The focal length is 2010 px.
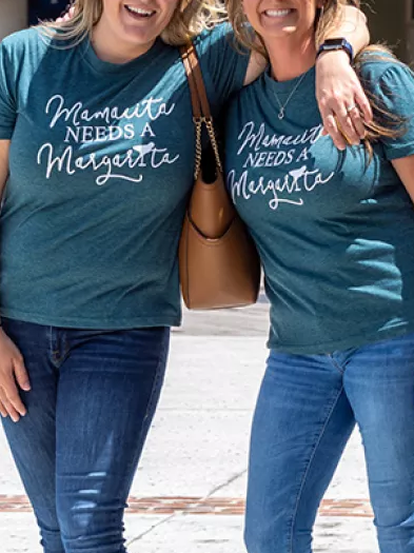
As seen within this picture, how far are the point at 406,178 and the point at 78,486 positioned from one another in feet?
3.12

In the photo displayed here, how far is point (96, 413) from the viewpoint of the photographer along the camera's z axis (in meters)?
4.30

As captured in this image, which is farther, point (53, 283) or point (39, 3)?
point (39, 3)

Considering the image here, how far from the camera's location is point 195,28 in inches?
178

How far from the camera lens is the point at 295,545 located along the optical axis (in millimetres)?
4408

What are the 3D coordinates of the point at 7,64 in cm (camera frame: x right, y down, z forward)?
(-43, -46, 441)

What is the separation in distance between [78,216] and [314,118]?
548 mm

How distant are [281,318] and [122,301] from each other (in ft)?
1.14

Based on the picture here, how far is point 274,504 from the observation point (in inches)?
173

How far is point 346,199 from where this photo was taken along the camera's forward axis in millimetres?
4222

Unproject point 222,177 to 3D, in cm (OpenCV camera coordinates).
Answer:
(3, -22, 440)

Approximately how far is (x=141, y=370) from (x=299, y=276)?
0.40 metres

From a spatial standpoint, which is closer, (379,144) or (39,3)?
(379,144)

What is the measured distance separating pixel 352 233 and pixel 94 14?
2.49ft

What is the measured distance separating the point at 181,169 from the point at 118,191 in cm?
15

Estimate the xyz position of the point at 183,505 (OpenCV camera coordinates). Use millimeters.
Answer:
(-85, 846, 7477)

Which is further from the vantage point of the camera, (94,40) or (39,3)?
(39,3)

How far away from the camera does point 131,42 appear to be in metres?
4.37

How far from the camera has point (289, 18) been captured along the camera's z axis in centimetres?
432

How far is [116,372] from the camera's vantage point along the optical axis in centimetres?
434

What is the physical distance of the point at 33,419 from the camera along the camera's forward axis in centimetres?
442
